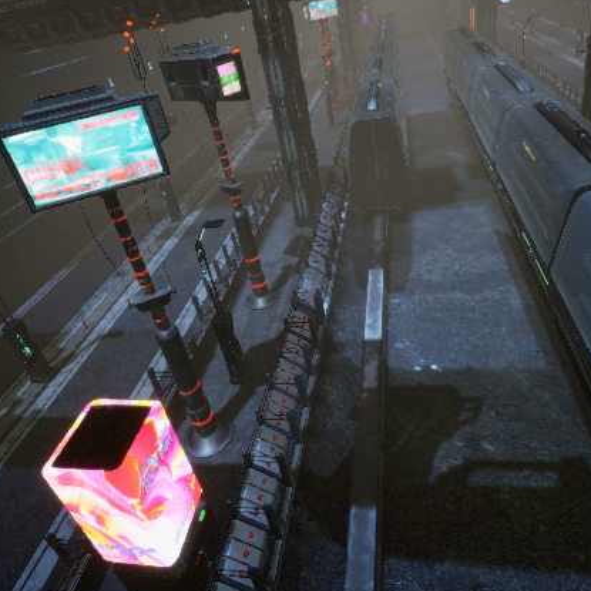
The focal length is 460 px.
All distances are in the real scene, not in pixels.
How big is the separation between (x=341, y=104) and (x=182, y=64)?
30896 mm

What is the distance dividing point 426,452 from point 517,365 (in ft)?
14.5

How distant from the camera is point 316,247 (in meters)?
19.7

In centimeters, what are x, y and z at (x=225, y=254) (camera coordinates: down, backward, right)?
(-195, -2034, -309)

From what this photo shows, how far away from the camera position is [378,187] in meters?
22.1

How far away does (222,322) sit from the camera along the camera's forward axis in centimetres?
1362

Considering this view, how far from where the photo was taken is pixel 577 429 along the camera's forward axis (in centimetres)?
1279

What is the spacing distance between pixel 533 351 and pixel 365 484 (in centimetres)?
746

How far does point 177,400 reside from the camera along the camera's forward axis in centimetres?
1445

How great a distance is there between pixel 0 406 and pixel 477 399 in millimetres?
15718

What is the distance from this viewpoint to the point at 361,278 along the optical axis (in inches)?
787

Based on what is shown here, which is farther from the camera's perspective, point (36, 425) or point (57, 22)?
point (57, 22)

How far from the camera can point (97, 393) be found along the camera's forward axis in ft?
52.6

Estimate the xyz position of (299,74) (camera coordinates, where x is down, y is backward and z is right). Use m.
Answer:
(-10.60, -20.58, 0.21)

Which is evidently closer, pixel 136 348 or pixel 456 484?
pixel 456 484

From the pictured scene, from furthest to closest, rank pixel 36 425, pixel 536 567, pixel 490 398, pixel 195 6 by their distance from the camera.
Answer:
pixel 195 6
pixel 36 425
pixel 490 398
pixel 536 567

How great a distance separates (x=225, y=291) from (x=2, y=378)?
28.5ft

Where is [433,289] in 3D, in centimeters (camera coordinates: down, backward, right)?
(-33, -1868, 569)

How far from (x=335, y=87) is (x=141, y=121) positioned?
3614 cm

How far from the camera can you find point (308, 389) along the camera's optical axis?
14.3 metres

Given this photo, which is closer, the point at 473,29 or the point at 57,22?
the point at 57,22

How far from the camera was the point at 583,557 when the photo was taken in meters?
10.5

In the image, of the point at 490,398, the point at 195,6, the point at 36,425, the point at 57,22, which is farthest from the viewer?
the point at 57,22
